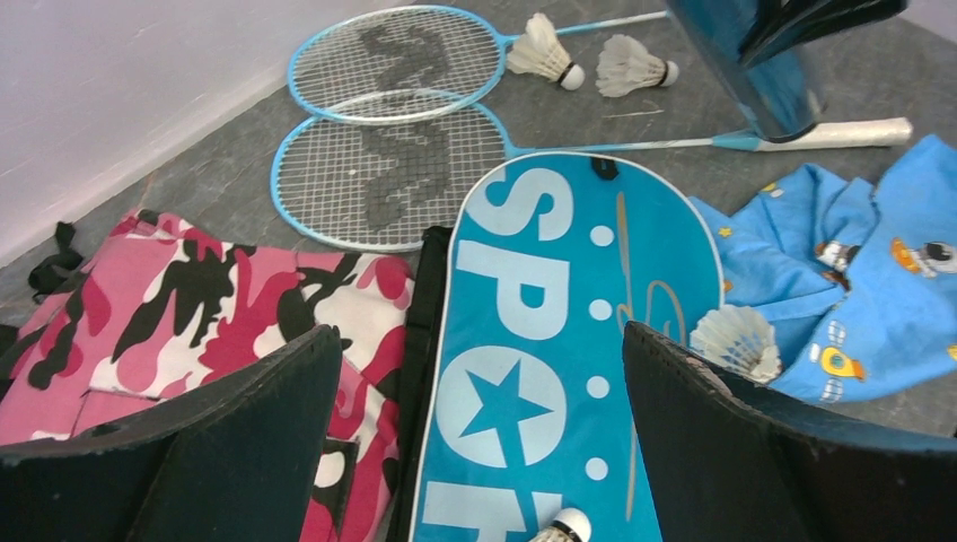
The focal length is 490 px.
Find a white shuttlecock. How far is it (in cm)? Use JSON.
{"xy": [536, 57], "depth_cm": 52.1}
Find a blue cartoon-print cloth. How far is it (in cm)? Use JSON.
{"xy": [835, 247], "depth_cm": 43.3}
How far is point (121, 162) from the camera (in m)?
0.489
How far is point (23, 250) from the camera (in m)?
0.452
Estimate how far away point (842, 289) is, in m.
0.396
